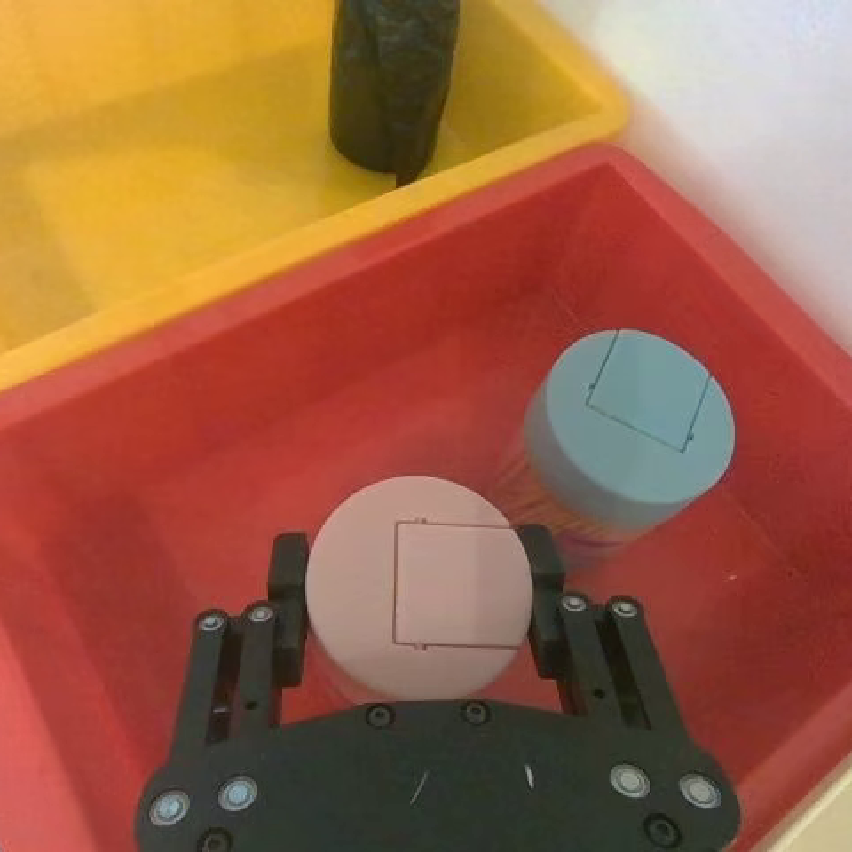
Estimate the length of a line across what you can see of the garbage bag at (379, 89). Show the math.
Actual span ~ 4.5 cm
Endpoints: (333, 87), (446, 94)
Span in the image = sqrt((446 - 333)**2 + (94 - 87)**2) = 113 px
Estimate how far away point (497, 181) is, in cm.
22.3
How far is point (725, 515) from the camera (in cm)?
24.5
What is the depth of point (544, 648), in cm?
14.7
